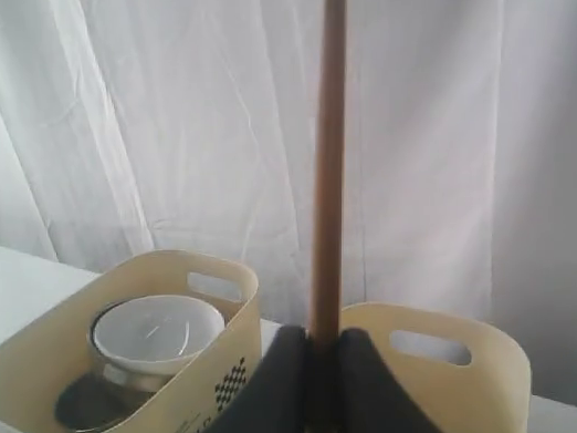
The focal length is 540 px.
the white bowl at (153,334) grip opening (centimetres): 11.5
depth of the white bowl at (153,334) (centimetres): 54.2
